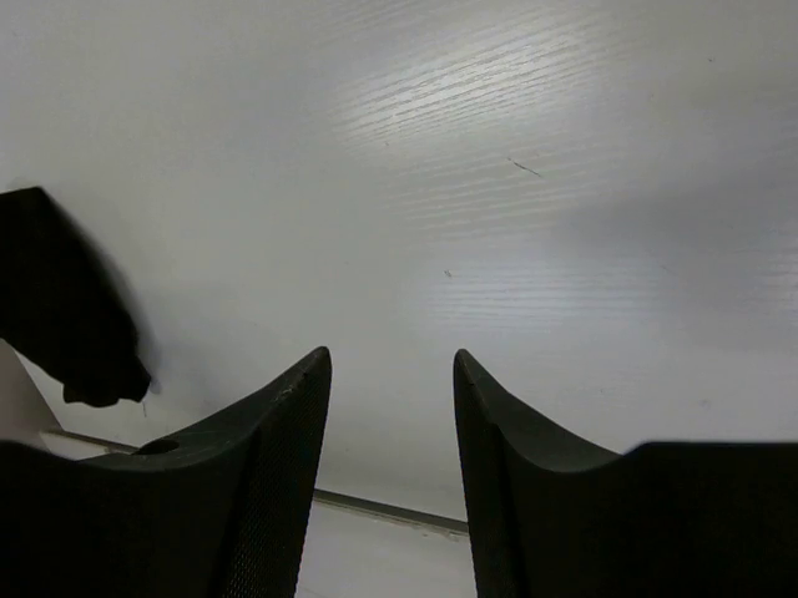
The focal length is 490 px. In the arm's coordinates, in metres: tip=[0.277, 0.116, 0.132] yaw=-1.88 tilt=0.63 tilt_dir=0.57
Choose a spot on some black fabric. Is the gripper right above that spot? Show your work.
Black fabric: pixel (65, 318)
Where the gripper would land: (519, 236)
Offset right in the image ~ -0.394 m
Offset up in the image ~ -0.138 m
Image right, in the arm's axes = (cos(yaw), sin(yaw)) = (cos(-1.88), sin(-1.88)) = (-0.304, -0.953)
Image up, in the arm's axes = (-sin(yaw), cos(yaw)) = (0.953, -0.304)
Move = offset right * image right + offset up * image up = -0.394 * (-0.304, -0.953) + (-0.138) * (0.953, -0.304) = (-0.012, 0.417) m
Target = tip + move = (0.277, 0.116) + (-0.012, 0.417) = (0.265, 0.533) m
Distance to move = sqrt((-0.012)**2 + 0.417**2) = 0.417 m
Lined up (within 0.02 m)? 0.417 >= 0.02, so no
